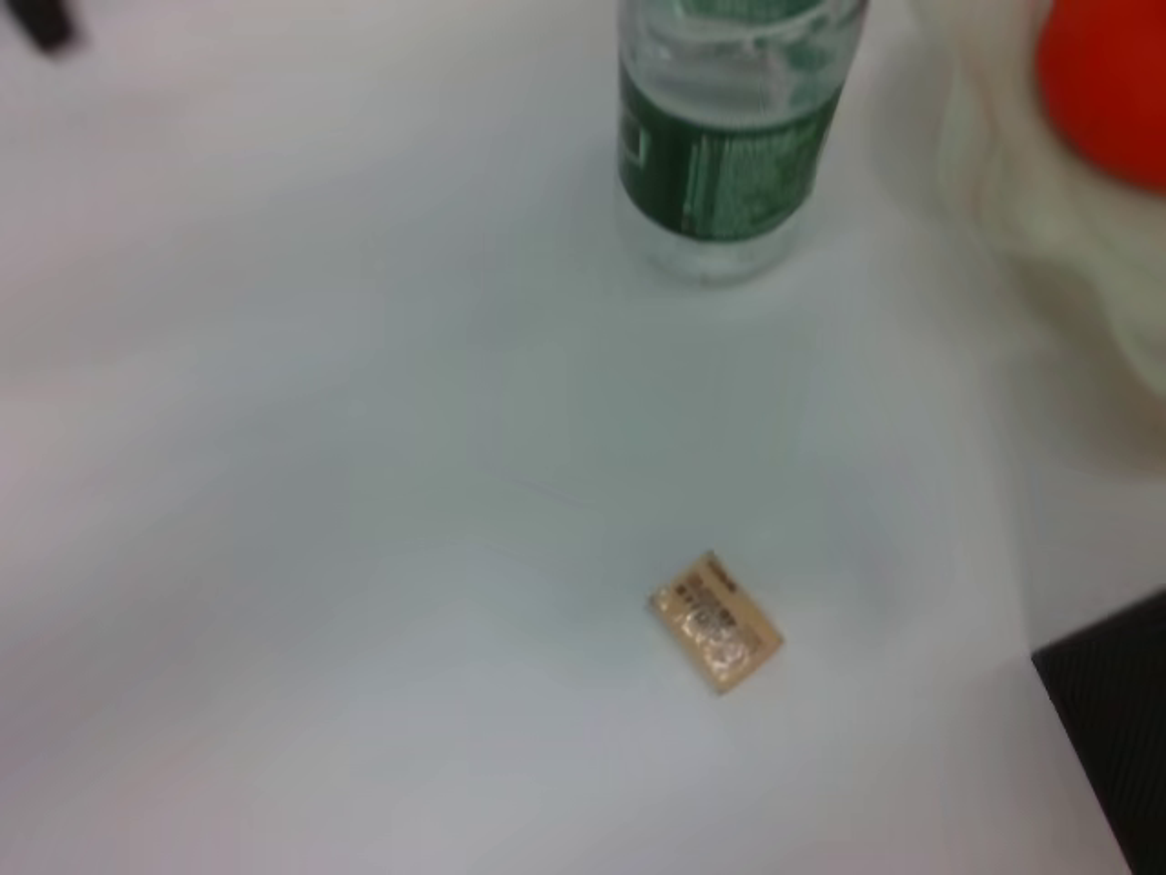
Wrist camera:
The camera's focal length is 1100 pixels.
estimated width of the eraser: 3 centimeters.
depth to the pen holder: 27 centimeters.
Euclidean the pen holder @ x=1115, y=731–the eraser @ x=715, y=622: 10 centimeters.
